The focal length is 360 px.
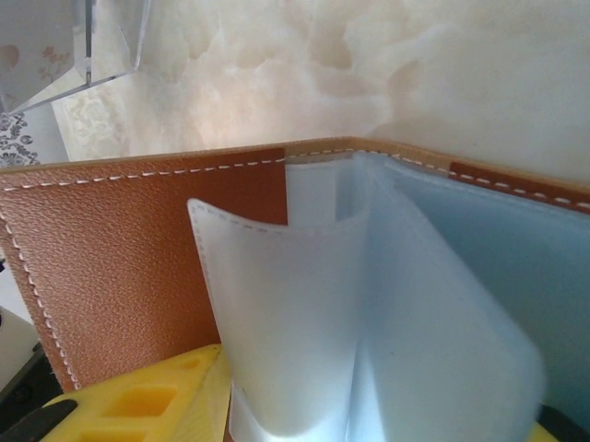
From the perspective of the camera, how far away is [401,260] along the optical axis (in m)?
0.072

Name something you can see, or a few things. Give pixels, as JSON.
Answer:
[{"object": "clear sleeves", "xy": [304, 313]}]

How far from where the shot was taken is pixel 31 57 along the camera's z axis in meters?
0.142

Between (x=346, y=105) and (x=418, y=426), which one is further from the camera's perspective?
(x=346, y=105)

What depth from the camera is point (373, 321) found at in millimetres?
81

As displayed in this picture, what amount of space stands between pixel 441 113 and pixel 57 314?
3.48 inches

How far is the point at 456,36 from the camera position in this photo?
0.065m

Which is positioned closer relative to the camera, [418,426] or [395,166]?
[418,426]

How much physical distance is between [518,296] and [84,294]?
0.086 m

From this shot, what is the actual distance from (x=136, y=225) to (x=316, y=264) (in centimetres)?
3.8

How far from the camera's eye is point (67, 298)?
7.5 centimetres

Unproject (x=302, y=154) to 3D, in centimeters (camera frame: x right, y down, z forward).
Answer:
(0.2, -1.8, 9.0)

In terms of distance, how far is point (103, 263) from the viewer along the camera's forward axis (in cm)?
7.5

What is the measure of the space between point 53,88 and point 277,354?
0.164m

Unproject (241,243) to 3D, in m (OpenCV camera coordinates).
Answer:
(-0.010, 0.004, 0.069)

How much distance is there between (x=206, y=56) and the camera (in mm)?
136

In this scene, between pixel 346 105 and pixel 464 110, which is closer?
pixel 464 110

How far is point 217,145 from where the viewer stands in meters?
0.150
